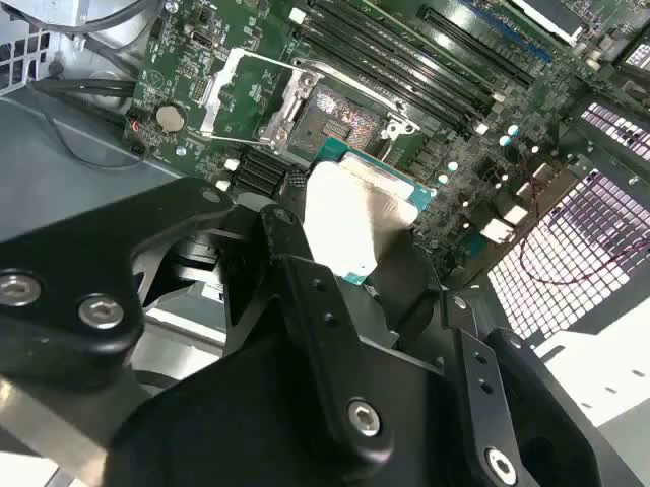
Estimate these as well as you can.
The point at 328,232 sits 15 centimetres from the camera.
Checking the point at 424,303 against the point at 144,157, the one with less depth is the point at 424,303.
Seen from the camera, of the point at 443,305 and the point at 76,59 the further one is the point at 76,59.
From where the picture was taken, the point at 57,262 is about 6 centimetres away.
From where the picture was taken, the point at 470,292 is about 33 centimetres away.
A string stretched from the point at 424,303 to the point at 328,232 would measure 5 centimetres.
